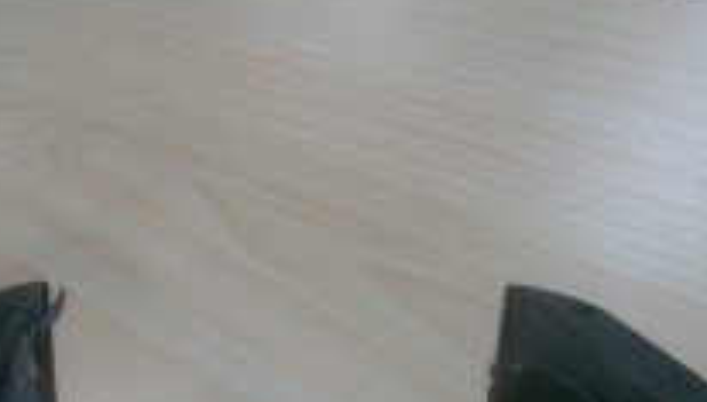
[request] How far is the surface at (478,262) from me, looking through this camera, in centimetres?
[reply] It's about 25.9 centimetres away.
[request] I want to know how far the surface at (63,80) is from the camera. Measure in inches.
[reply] About 14.3 inches from the camera.
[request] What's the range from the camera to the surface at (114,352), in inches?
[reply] 9.0 inches or so.
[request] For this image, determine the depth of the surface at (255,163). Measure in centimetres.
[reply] Approximately 30.4 centimetres.
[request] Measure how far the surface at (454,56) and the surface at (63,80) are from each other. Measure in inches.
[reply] Just about 7.4 inches.
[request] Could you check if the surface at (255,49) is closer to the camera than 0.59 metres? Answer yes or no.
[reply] yes
